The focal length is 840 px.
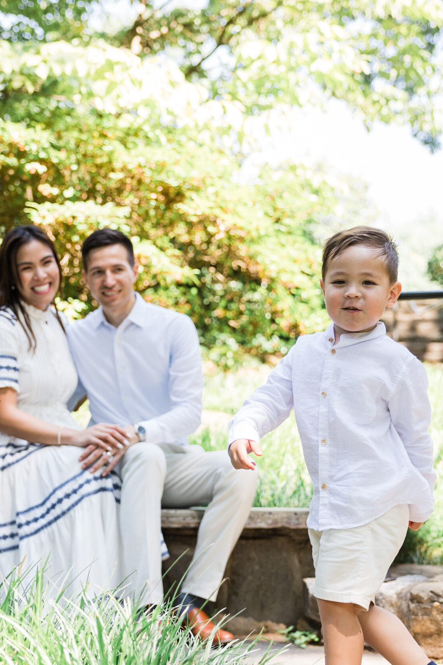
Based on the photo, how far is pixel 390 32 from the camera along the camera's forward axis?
877cm

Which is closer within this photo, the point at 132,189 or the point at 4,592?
the point at 4,592

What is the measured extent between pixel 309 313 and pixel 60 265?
4.91 m

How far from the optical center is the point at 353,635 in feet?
6.79

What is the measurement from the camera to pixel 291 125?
6.05 m

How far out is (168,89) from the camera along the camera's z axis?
16.7ft

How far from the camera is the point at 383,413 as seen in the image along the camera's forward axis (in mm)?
2135

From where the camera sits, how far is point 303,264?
7.60 metres

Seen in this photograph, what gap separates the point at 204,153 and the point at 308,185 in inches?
45.2

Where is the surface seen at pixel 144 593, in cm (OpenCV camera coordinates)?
(-24, 80, 259)

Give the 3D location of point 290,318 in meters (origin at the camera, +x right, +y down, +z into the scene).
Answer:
(0.63, -0.13, 7.73)

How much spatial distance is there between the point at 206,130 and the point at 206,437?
2528 millimetres

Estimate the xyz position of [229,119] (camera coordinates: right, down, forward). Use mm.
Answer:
(50, -1403, 5480)

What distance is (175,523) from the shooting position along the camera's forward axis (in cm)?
307

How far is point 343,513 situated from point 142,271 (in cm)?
487

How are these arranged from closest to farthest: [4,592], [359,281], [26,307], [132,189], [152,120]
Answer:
[359,281]
[4,592]
[26,307]
[152,120]
[132,189]

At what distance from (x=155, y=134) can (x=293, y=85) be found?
3.84 feet

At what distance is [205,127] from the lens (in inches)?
227

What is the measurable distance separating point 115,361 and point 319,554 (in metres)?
1.29

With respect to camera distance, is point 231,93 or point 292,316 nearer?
point 231,93

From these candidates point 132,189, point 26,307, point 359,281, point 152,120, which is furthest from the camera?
point 132,189

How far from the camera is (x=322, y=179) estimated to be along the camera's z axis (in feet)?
23.1
